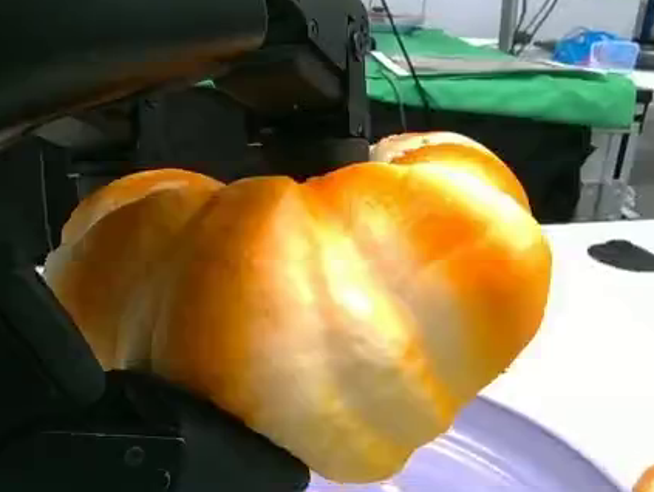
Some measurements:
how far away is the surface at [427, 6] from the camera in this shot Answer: Close to 203.2 centimetres.
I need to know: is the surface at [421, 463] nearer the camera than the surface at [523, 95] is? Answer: yes
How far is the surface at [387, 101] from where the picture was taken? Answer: Depth: 77.3 centimetres.
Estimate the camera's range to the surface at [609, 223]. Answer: The depth is 59.1 centimetres.
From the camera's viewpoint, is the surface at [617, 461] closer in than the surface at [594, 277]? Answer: yes
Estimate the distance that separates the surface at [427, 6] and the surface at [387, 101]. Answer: My estimate is 142.8 centimetres.
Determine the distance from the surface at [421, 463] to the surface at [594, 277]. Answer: Around 27.3 centimetres.
